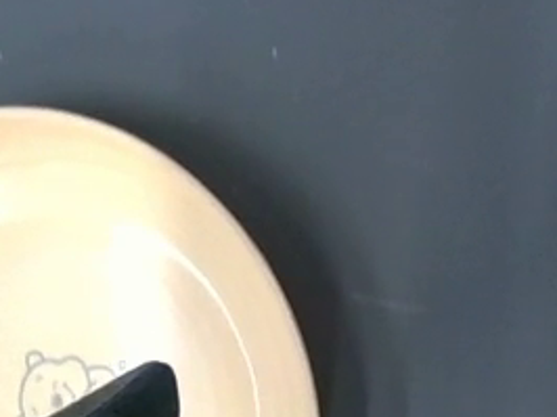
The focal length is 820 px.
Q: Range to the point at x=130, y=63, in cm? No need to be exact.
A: ~28 centimeters
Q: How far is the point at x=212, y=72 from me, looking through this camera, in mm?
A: ~270 millimeters
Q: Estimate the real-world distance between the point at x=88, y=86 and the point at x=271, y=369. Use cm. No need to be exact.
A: ~11 centimeters
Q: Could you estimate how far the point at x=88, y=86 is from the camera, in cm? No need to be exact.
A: ~29 centimeters
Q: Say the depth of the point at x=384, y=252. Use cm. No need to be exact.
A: ~25 centimeters
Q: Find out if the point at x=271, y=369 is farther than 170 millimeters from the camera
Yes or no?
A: yes
